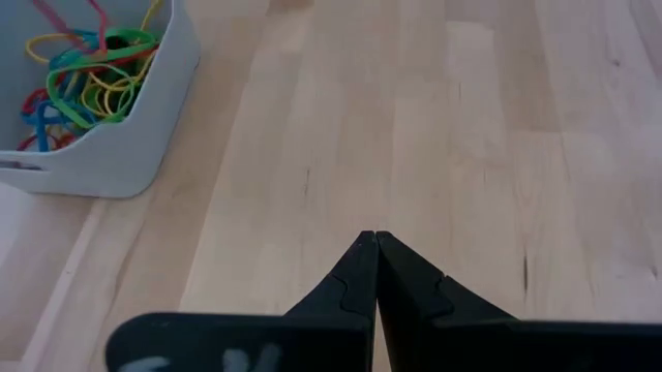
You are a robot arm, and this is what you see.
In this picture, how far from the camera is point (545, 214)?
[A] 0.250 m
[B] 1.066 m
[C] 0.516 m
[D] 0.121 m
[A]
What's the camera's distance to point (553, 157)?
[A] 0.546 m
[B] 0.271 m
[B]
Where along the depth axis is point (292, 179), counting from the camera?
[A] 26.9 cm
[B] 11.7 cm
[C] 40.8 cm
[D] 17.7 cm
[A]
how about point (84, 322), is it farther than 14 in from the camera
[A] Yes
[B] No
[B]
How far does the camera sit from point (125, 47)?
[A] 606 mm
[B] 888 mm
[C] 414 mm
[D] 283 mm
[D]
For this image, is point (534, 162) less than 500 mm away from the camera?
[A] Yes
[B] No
[A]
